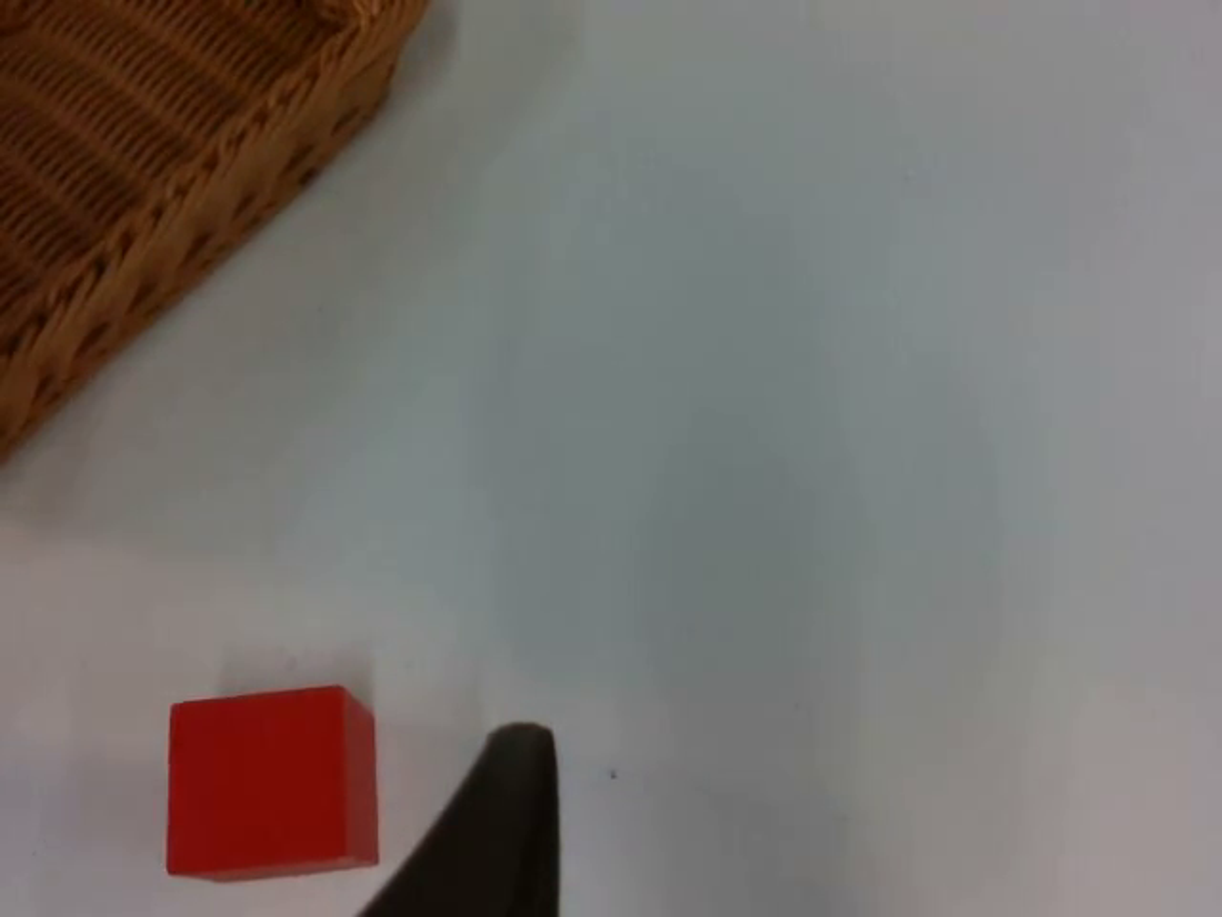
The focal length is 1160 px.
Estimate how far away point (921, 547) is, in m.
0.402
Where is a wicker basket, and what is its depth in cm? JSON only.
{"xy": [163, 123], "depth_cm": 45.1}
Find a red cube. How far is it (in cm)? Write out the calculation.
Pixel: (273, 772)
Endpoints: (169, 790), (375, 777)
Span in pixels = sqrt((375 - 169)**2 + (790 - 777)**2) = 206 px
True span ~ 6.1 cm
Depth = focal length * true span / span in pixels = 1160 * 6.1 / 206 = 34.3 cm
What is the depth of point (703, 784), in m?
0.372
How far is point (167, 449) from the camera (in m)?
0.418
